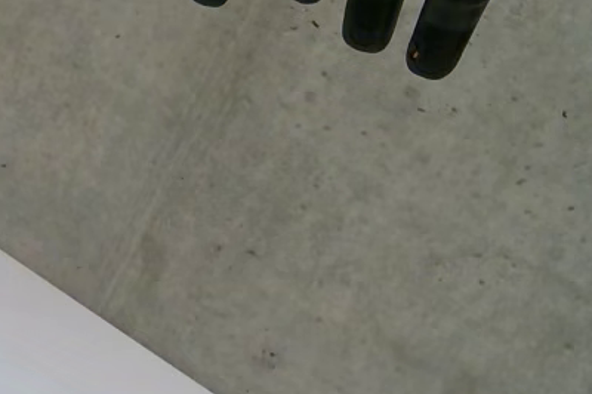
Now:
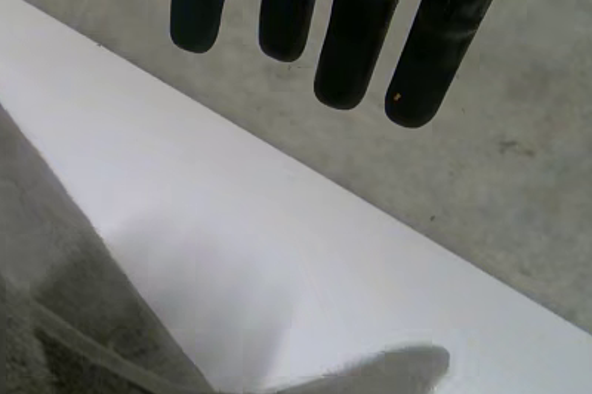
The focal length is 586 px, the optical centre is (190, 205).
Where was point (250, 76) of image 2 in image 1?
[239, 363]
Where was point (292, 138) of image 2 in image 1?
out of view
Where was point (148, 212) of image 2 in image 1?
out of view
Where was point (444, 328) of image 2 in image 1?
out of view
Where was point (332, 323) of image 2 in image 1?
out of view
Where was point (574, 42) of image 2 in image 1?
[491, 357]
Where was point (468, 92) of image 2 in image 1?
[414, 390]
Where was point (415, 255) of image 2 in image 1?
out of view
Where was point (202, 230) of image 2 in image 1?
out of view
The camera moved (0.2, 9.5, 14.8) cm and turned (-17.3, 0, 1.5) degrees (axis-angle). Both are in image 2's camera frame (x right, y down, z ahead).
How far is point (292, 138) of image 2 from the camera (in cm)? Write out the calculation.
In image 1: out of view, so can't triangulate
Estimated depth ≈ 55.4 cm
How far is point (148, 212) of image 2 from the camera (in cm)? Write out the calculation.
In image 1: out of view, so can't triangulate
Estimated depth ≈ 36.4 cm
